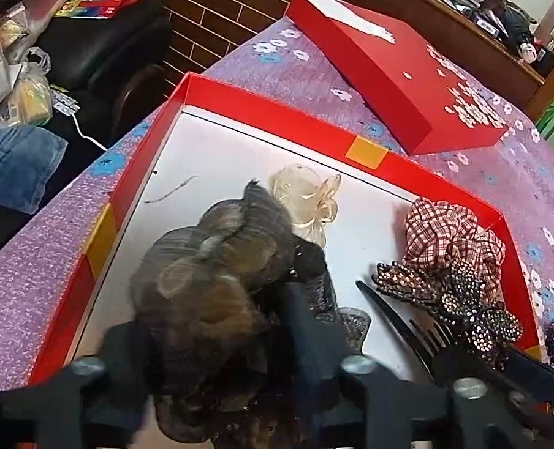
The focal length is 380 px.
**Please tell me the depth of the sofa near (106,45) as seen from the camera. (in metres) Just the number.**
0.676

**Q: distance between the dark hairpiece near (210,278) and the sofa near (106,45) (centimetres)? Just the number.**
77.9

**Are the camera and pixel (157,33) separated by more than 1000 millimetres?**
No

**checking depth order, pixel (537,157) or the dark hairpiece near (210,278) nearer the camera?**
dark hairpiece near (210,278)

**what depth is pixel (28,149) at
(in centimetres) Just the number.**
52.8

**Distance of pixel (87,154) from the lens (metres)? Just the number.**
0.701

